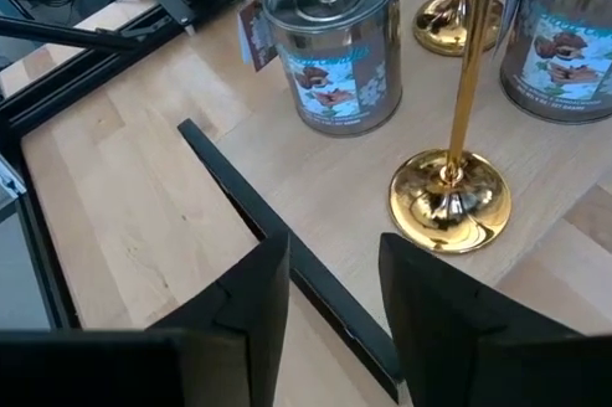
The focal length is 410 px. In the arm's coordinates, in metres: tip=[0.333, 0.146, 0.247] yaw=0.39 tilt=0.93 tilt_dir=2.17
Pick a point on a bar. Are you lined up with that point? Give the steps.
Bar: pixel (256, 207)
Going straight down, the gripper lands at: (377, 323)
Offset right in the image ≈ -0.057 m
Offset up in the image ≈ 0.059 m
Image right, in the arm's axes = (cos(yaw), sin(yaw)) = (cos(0.39), sin(0.39)) = (0.925, 0.380)
Image up, in the arm's axes = (-sin(yaw), cos(yaw)) = (-0.380, 0.925)
Move = offset right × image right + offset up × image up = -0.057 × (0.925, 0.380) + 0.059 × (-0.380, 0.925) = (-0.075, 0.033) m
Target = tip + move = (0.333, 0.146) + (-0.075, 0.033) = (0.258, 0.179) m
Distance to move = √((-0.075)² + 0.033²) = 0.082 m
Lined up (within 0.02 m)? 0.082 ≥ 0.02, so no
